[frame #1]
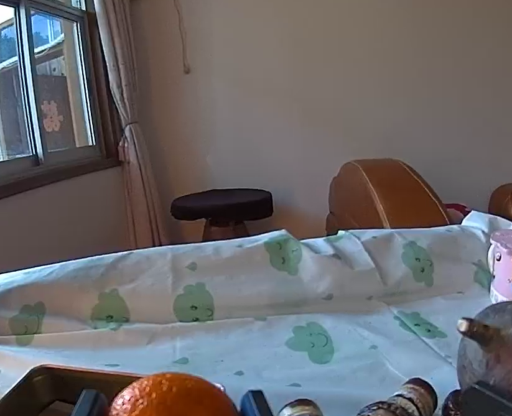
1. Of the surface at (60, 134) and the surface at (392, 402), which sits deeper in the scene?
The surface at (60, 134).
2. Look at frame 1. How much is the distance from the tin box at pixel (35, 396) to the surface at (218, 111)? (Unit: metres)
2.43 meters.
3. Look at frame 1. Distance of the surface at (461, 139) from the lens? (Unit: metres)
2.36 meters.
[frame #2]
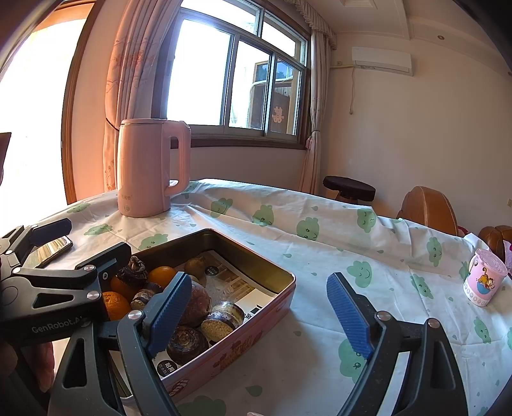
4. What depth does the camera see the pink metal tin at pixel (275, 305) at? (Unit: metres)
0.17 meters.
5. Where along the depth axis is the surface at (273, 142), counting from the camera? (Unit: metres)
1.75 meters.
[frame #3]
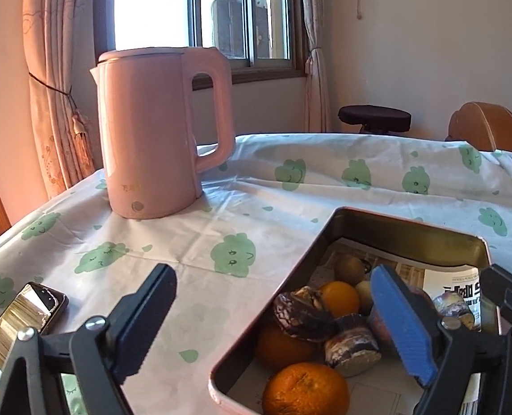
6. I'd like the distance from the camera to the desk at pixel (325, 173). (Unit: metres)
0.38 meters.
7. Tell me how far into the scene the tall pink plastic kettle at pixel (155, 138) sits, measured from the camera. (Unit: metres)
0.31 meters.
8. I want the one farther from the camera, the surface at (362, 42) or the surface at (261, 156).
The surface at (362, 42).
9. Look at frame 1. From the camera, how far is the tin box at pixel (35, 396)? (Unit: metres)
0.22 meters.
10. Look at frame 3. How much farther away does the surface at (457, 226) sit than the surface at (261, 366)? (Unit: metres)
0.11 meters.
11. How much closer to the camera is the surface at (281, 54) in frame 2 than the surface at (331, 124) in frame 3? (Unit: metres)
0.86 meters.
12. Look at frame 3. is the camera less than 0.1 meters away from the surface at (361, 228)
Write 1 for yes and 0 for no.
0
